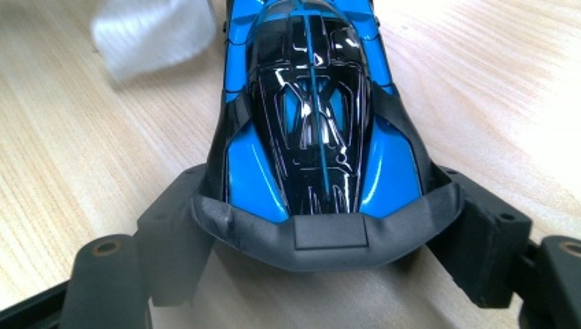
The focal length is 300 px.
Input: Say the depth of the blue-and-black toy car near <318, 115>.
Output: Around 9 centimetres.
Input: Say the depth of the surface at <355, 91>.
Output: Around 9 centimetres.
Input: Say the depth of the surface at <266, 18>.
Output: Around 10 centimetres.
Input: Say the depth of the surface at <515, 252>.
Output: Around 6 centimetres.
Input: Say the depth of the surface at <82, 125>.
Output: Around 13 centimetres.
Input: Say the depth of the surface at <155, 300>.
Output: Around 7 centimetres.
